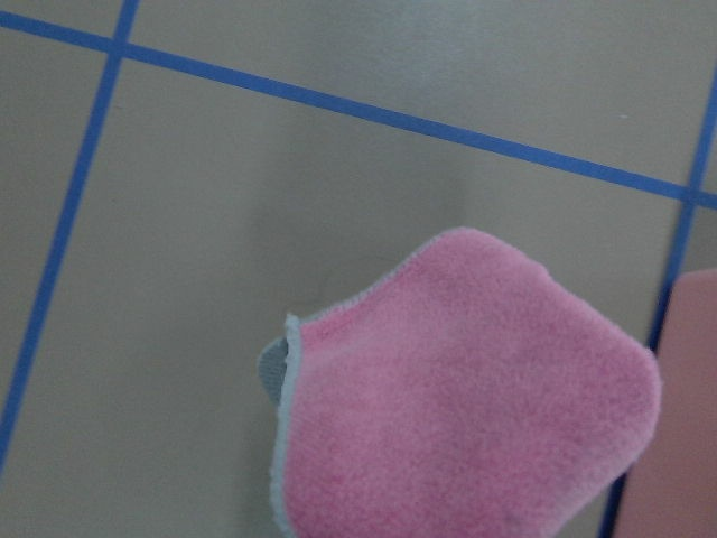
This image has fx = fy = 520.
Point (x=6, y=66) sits 33.8 centimeters from the camera.
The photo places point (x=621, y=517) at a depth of 33.9 centimeters.
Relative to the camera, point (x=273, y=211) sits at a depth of 34.2 centimeters.
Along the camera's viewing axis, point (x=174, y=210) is 34.0 centimeters out.
